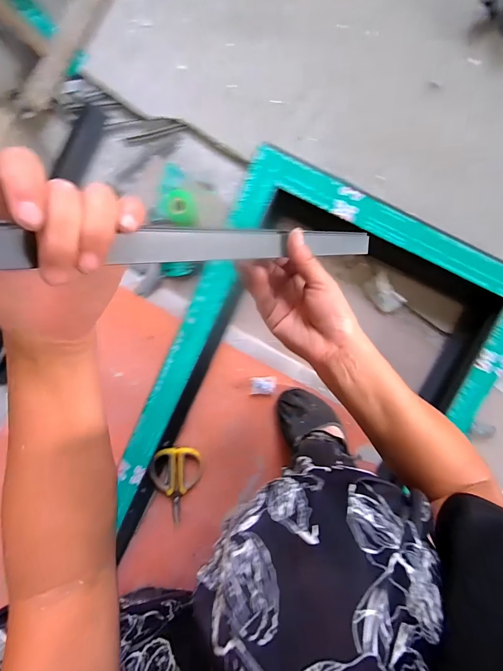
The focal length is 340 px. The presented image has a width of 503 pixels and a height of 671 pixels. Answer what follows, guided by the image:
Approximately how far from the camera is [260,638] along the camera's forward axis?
15.6 centimetres

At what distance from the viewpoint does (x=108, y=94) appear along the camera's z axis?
0.522 meters

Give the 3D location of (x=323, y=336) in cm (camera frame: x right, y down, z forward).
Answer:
(6.8, 0.1, 31.8)

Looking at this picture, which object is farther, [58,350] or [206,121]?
[206,121]

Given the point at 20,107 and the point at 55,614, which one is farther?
the point at 20,107

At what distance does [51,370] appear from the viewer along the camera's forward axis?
242 mm

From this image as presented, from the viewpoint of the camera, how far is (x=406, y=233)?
49.9cm

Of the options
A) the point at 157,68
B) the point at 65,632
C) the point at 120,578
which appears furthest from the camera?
the point at 120,578

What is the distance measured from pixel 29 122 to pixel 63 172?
9.1 centimetres

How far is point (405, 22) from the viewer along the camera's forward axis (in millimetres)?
541

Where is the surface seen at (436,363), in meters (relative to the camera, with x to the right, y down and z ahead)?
(0.326, 0.049, 0.595)

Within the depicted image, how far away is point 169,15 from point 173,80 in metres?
0.088

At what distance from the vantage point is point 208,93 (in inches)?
20.85

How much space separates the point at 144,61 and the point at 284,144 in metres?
0.247

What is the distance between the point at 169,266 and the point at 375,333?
0.376m

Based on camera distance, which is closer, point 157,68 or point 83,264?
point 83,264

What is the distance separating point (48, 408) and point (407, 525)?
256 millimetres

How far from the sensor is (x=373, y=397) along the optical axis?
328mm

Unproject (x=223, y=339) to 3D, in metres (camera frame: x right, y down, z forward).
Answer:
(-0.047, 0.006, 0.565)

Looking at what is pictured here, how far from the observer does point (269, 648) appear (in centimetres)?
15.3

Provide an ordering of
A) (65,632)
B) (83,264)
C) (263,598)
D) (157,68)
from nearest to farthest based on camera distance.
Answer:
(263,598) < (83,264) < (65,632) < (157,68)

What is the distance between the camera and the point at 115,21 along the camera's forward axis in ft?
1.651

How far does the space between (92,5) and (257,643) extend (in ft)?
2.452
